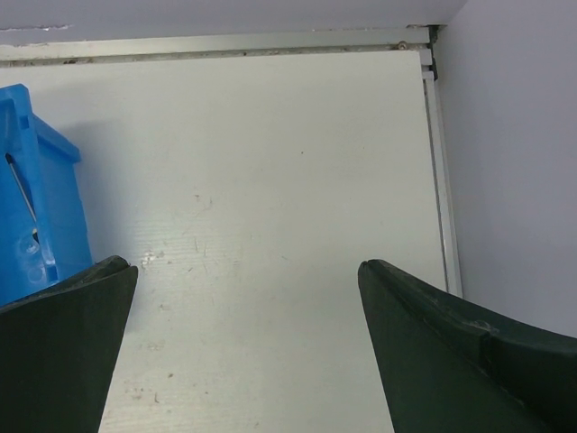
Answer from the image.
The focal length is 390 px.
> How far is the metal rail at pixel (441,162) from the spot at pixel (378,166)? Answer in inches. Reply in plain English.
Close to 3.3 inches.
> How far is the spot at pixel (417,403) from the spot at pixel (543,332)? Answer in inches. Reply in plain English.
Close to 1.5 inches.
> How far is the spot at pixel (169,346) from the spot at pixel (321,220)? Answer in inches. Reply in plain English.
Close to 8.6 inches.
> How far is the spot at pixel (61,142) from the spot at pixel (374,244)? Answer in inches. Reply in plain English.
Close to 13.9 inches.
